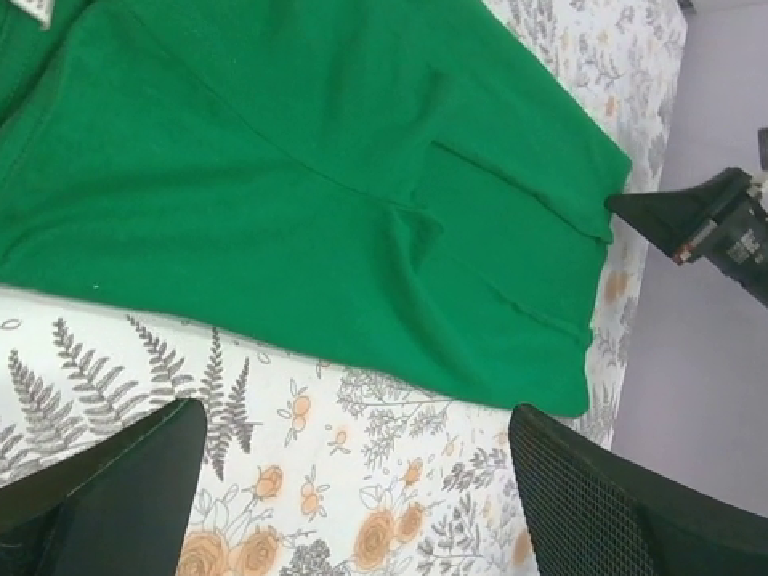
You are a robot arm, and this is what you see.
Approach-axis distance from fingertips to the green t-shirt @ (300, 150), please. 18cm more.
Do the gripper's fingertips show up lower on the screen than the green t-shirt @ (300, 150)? Yes.
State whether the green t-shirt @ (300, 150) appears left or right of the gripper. Hmm, left.
